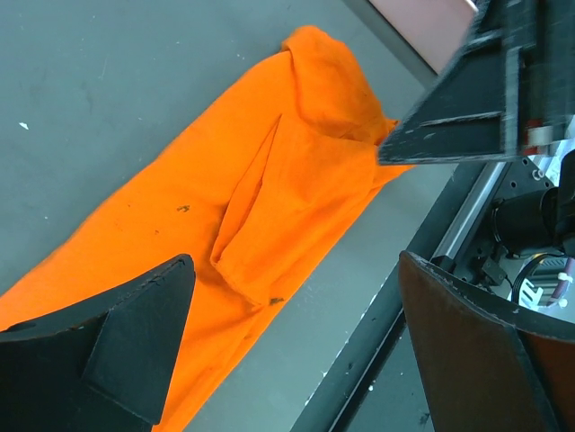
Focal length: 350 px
**Question:** Find the distance between the orange cloth at x=258, y=188 and the camera. A rough figure will do. Don't use digits.
**Answer:** Twenty-eight centimetres.

**Question:** For alignment with the orange cloth at x=258, y=188, would you move the gripper left or right?
**Answer:** Left.

